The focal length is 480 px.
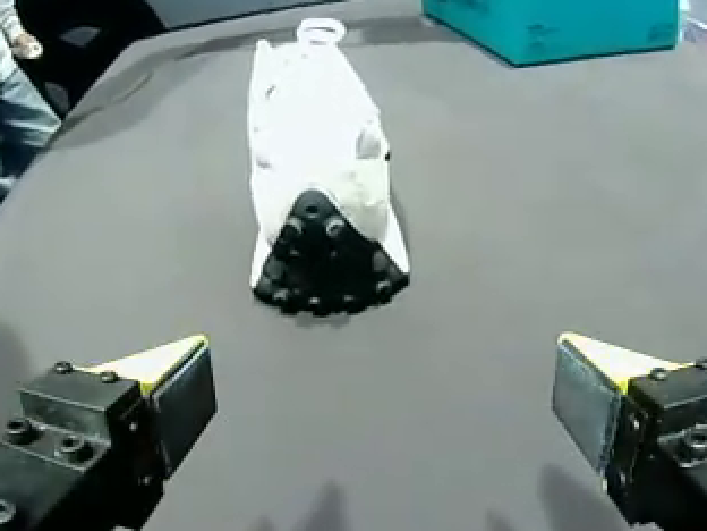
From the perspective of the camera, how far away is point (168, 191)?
1.293 ft

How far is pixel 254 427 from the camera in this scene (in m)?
0.22

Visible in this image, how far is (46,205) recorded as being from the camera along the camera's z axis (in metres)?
0.40

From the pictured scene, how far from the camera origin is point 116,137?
50.6 centimetres

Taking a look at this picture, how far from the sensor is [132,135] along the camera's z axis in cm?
50.4

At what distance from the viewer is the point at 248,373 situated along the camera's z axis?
24.2cm

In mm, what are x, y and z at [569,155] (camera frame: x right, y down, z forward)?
(181, -87, 365)

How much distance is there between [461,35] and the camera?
2.172 feet

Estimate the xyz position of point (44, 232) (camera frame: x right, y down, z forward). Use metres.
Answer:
(-0.275, -0.016, 0.365)

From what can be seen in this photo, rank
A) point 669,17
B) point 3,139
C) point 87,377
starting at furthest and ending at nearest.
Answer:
point 3,139 > point 669,17 > point 87,377

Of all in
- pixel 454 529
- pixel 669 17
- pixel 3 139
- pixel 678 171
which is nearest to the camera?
pixel 454 529

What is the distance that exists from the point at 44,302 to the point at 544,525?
0.33 metres

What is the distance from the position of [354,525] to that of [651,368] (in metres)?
0.14

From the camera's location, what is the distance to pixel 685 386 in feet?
0.21

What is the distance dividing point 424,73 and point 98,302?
44.6 centimetres

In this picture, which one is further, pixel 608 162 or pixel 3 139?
pixel 3 139

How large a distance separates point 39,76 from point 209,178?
2757 millimetres

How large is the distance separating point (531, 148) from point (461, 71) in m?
0.21

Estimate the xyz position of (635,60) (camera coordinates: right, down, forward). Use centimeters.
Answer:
(38.2, -26.2, 52.4)

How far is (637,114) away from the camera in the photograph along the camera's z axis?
1.326 feet

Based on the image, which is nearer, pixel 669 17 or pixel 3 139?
pixel 669 17

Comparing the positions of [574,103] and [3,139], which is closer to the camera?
[574,103]

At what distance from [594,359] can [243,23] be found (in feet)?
3.36
